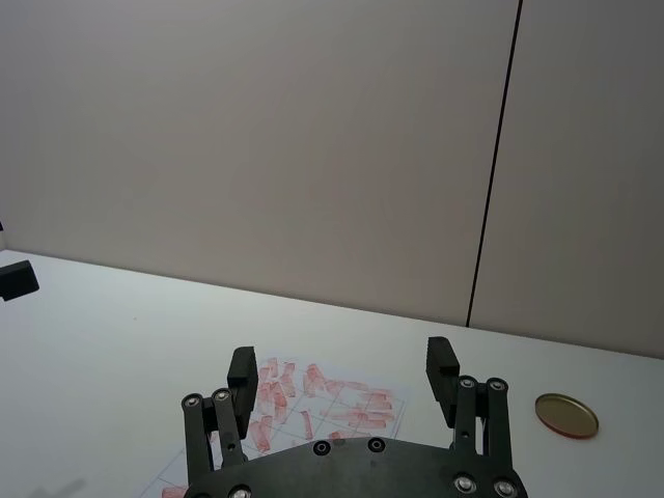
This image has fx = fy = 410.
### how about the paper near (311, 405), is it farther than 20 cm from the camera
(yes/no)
yes

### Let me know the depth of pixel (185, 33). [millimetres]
603 mm from the camera.

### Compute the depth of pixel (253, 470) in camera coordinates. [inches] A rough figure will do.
About 4 in.

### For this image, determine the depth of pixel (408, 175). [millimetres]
About 582 mm.

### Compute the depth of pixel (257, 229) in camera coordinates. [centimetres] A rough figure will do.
Roughly 69 cm.

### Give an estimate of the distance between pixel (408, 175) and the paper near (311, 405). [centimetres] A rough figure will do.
33 cm

